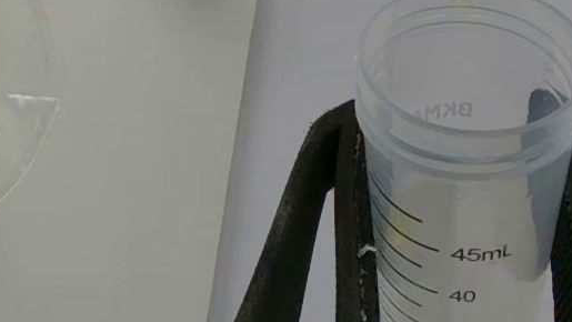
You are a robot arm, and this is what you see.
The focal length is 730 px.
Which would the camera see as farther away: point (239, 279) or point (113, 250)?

Point (239, 279).

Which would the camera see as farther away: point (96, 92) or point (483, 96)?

Point (96, 92).

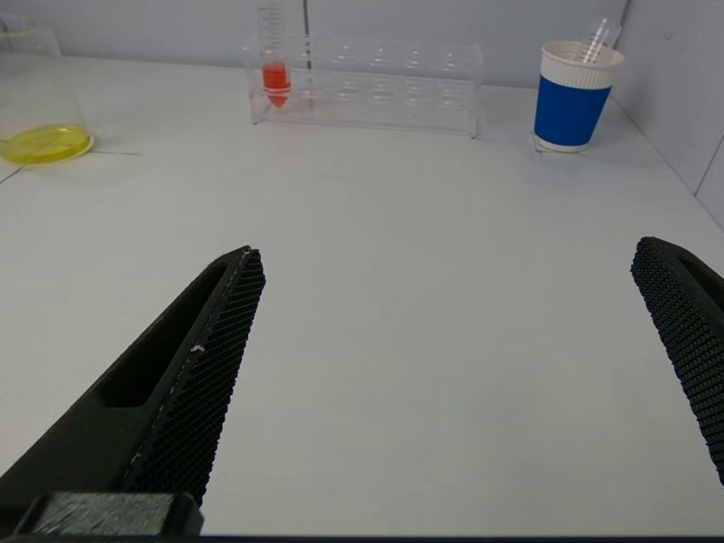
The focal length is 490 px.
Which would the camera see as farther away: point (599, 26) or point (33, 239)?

Point (599, 26).

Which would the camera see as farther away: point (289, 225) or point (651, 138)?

Point (651, 138).

